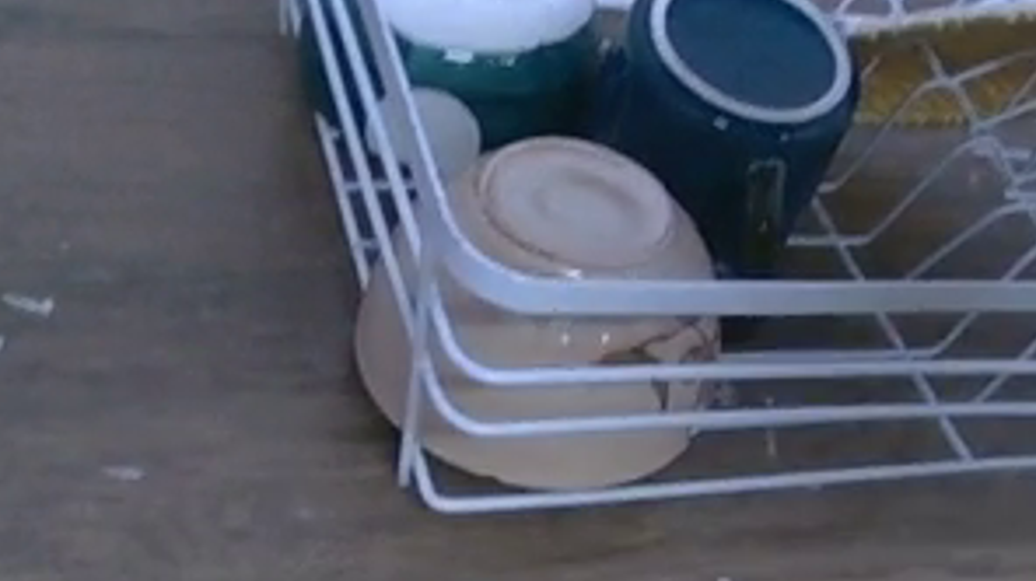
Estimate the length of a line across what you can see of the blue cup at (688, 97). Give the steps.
Real size ≈ 8.1 cm
Opposite edges: (607, 57), (826, 166)
Size in the image = √((826 - 607)² + (166 - 57)²) = 245 px
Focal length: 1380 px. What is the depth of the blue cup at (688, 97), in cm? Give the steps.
Depth = focal length · real size / size in the image = 1380 · 8.1 / 245 = 45.6 cm
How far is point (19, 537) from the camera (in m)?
0.364
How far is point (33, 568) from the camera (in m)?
0.358
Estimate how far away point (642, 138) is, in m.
0.450
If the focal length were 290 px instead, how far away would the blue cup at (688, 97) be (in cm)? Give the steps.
Depth = focal length · real size / size in the image = 290 · 8.1 / 245 = 9.6 cm
